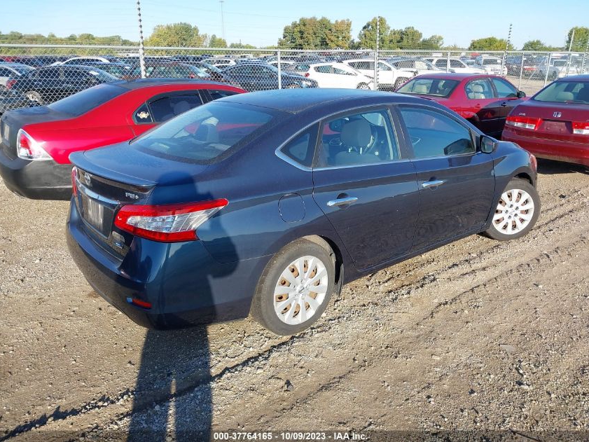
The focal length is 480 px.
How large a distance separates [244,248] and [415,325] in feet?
4.88

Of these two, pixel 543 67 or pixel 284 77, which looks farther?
pixel 543 67

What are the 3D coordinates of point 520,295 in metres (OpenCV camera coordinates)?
(1.86, 0.61, 3.91)

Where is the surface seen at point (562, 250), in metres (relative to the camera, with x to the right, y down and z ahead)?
(2.70, 0.30, 4.78)

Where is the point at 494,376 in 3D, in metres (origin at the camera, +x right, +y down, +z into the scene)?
(1.22, 0.95, 2.92)

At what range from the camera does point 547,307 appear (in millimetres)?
3726

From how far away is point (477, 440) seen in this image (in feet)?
8.00

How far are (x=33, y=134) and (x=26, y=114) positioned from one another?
61 cm

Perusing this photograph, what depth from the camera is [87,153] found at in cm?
340

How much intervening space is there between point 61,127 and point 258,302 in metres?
3.48

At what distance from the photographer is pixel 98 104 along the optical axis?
5.57 meters

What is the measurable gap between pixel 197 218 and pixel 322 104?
1383 mm

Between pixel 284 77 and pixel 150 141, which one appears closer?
pixel 150 141

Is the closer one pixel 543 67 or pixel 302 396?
pixel 302 396

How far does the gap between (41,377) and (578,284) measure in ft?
13.7

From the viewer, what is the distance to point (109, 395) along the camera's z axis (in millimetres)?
2746

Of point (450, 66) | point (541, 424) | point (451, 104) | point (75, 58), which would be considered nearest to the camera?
point (541, 424)

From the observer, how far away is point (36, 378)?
2875mm

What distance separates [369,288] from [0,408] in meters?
2.70

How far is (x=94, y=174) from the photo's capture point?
116 inches

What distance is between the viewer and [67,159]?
16.7 ft

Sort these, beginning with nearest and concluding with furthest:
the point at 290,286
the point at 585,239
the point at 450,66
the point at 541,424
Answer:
the point at 541,424, the point at 290,286, the point at 585,239, the point at 450,66

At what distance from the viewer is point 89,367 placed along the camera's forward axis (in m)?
2.99
